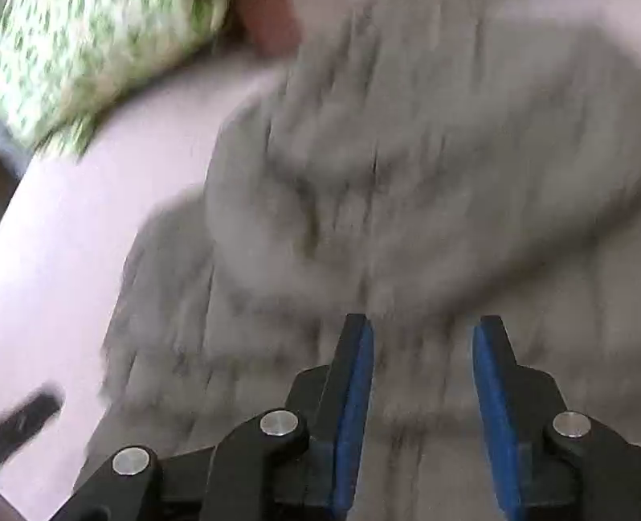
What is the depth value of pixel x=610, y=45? 0.215 meters.
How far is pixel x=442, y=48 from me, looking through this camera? 0.280 meters.
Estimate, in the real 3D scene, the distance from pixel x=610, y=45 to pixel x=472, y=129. 0.095 meters.
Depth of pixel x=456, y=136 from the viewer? 0.236 meters.
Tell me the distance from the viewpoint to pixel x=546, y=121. 0.213 meters.
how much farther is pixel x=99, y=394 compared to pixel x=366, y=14 0.075 meters.
